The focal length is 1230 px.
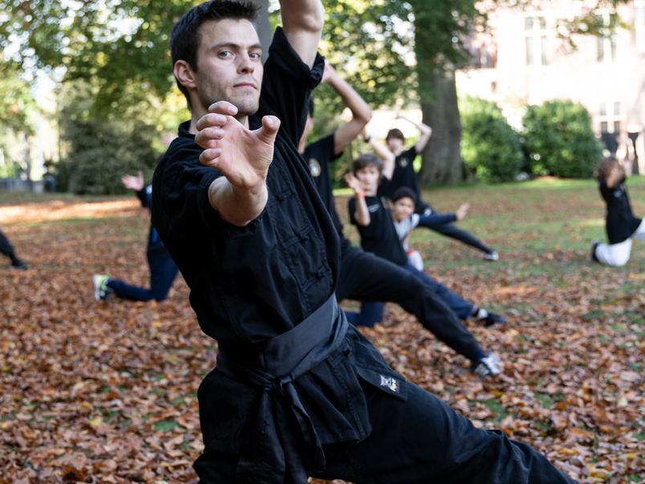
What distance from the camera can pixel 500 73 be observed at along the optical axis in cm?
5483

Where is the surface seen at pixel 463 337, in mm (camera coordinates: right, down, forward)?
(808, 550, 7084)

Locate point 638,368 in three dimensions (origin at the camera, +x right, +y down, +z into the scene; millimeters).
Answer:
(1928, 770, 7537)

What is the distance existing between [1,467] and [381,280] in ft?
8.33

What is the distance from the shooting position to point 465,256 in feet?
51.9

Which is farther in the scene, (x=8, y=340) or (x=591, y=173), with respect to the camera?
(x=591, y=173)

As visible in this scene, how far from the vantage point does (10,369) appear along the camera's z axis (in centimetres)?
818

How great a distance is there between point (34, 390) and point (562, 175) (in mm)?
35590

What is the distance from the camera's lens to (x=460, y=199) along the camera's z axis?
28710 mm

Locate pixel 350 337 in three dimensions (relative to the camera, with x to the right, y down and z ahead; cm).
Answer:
(7, 24, 313)

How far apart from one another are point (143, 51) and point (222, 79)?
745 inches

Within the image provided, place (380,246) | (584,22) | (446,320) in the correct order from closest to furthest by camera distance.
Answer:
(446,320) < (380,246) < (584,22)

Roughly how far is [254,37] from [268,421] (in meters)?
0.93

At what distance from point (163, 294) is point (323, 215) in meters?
8.17

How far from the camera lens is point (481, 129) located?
39689 millimetres

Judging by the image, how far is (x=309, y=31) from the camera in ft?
10.9

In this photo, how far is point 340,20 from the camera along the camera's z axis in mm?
23112

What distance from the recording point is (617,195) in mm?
13997

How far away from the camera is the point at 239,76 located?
296 cm

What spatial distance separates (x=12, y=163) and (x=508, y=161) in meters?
36.8

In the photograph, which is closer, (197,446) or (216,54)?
(216,54)

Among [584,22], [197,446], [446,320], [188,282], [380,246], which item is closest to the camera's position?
[188,282]

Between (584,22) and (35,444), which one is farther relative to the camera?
(584,22)
